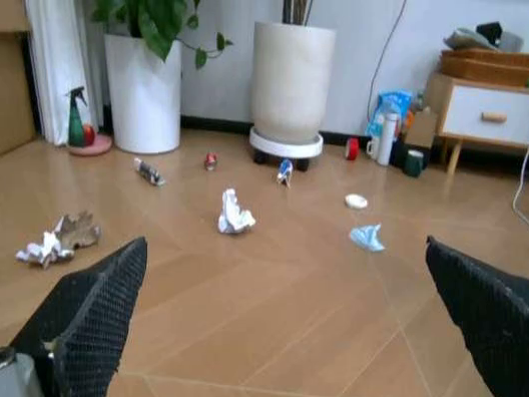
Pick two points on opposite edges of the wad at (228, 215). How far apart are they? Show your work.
Real size ≈ 10.8 cm
Opposite edges: (217, 224), (241, 207)
Size in the image = √((241 - 217)² + (224 - 207)²) = 29 px
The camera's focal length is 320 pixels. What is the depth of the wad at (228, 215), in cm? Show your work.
Distance = focal length × real size / size in the image = 320 × 10.8 / 29 = 119.2 cm
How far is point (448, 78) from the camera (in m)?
1.732
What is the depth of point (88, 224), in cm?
102.5
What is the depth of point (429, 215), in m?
1.400
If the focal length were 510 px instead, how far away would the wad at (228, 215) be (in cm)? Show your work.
Distance = focal length × real size / size in the image = 510 × 10.8 / 29 = 189.9 cm
